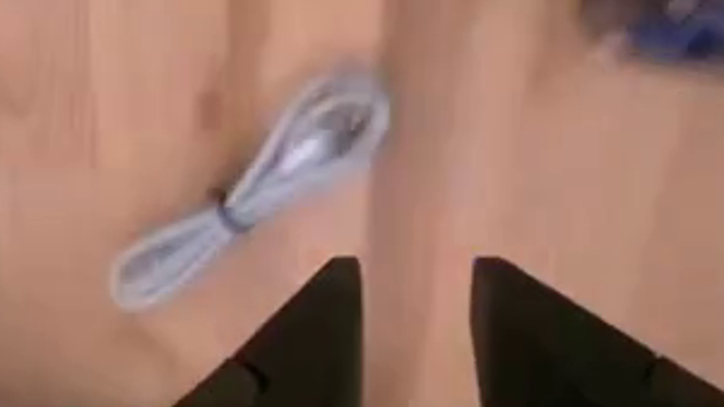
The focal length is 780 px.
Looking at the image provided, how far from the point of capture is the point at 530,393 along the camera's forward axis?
83mm

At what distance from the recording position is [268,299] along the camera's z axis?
0.30 metres

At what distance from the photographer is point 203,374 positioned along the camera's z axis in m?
0.32

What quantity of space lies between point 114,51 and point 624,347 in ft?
0.71

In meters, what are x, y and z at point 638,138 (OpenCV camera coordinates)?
(0.088, -0.021, 0.249)

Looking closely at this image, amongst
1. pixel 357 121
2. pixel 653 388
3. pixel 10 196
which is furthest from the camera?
pixel 10 196

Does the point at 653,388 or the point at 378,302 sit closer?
the point at 653,388

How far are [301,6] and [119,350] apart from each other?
0.17 meters

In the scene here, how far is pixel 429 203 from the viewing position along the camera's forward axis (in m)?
0.27

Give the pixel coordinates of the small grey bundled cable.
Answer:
[248,189]

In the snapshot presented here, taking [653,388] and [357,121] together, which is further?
[357,121]

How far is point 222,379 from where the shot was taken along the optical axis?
0.235 ft

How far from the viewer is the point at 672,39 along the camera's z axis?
0.744 feet

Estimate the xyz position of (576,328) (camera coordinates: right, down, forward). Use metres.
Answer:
(0.022, 0.013, 0.084)

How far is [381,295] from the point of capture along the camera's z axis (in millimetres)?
292

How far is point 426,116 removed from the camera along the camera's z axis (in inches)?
10.00

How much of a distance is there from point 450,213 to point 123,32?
0.413 ft
